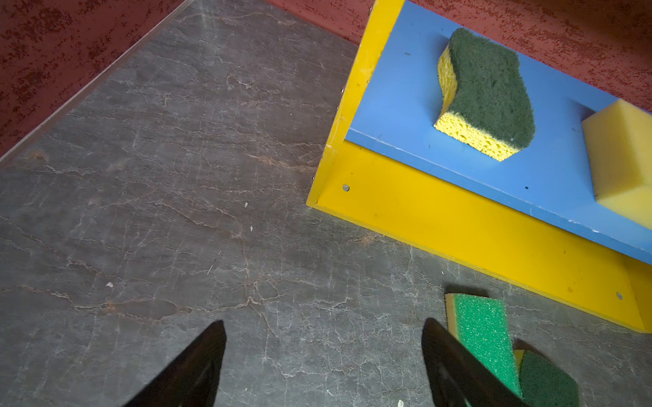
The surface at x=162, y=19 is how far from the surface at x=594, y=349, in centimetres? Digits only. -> 83.6
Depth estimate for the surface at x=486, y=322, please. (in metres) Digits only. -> 0.265
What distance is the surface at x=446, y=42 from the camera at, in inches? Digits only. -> 9.6
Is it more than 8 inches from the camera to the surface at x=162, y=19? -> yes
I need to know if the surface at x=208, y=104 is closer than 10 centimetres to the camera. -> no
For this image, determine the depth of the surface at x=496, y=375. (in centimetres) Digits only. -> 24.4
